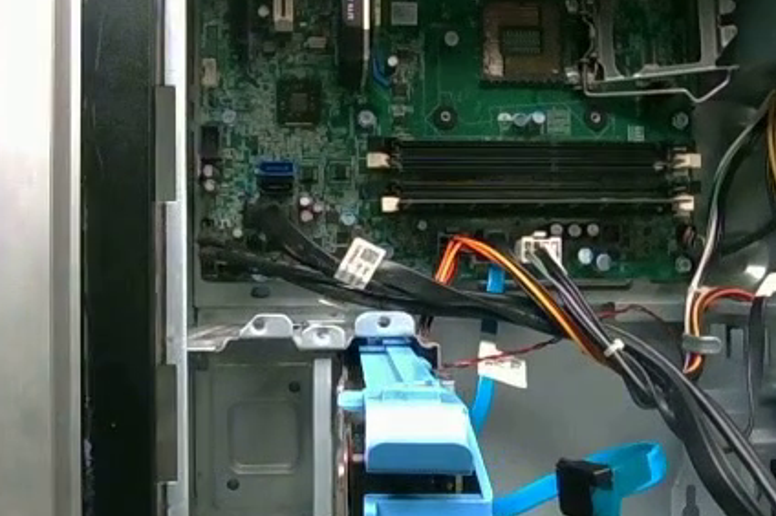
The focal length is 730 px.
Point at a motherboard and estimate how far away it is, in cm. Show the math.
Position in the image: (465, 30)
Opposite edges: (199, 48), (719, 56)
Span in pixels = √((719 − 199)² + (56 − 48)²) = 520 px
Physical span ≈ 24.6 cm
Distance = focal length × physical span / span in pixels = 730 × 24.6 / 520 = 34.5 cm
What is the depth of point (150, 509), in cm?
19.1
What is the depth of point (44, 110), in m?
0.37
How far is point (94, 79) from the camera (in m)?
0.19
